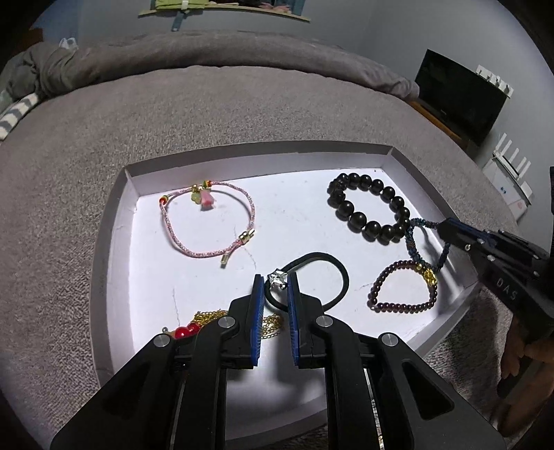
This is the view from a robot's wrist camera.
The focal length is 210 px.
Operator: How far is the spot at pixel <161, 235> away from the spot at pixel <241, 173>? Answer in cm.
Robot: ~9cm
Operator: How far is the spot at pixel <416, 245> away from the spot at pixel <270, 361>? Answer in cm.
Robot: ~17cm
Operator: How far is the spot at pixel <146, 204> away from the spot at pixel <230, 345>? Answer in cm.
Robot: ~14cm
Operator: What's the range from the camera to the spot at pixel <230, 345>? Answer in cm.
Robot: ~7cm
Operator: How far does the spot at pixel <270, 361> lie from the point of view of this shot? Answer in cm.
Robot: ~10cm
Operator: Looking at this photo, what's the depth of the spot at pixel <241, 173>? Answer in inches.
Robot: ~7in
